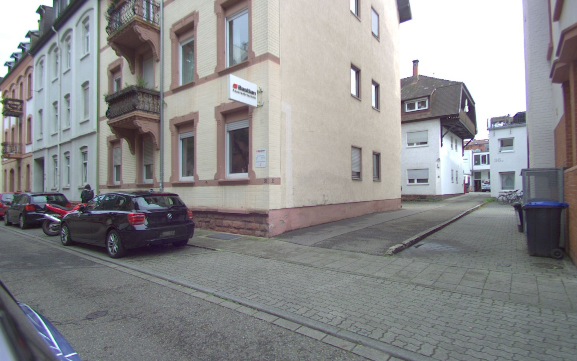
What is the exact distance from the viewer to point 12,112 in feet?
80.6

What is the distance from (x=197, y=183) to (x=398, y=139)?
12.0 metres

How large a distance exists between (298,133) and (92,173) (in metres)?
11.9

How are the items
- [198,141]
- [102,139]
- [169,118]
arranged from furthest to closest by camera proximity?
1. [102,139]
2. [169,118]
3. [198,141]

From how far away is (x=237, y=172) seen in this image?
1063 centimetres

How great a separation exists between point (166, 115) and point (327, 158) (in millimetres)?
6213

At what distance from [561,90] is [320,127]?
638 centimetres

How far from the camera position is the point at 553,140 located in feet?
29.6

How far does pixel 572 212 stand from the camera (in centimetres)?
590

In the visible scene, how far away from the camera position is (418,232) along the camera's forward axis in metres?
8.49

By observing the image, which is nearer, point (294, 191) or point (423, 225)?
point (294, 191)

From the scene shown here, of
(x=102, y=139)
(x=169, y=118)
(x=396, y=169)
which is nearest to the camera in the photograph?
(x=169, y=118)

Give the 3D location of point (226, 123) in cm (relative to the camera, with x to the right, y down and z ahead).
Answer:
(-181, -173, 946)

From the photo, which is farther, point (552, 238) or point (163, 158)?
point (163, 158)

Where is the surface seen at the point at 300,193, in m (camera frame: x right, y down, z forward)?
(0.51, 0.41, 9.18)

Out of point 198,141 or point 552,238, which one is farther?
point 198,141

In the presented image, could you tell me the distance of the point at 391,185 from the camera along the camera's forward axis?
15695mm

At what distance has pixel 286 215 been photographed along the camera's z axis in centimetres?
860

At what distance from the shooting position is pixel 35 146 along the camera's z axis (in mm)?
22137

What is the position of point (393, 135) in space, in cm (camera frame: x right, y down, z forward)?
(593, -231, 1625)

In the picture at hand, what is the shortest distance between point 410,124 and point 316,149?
2192cm

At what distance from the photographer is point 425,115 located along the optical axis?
27.6 m

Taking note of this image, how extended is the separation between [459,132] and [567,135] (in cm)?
2778
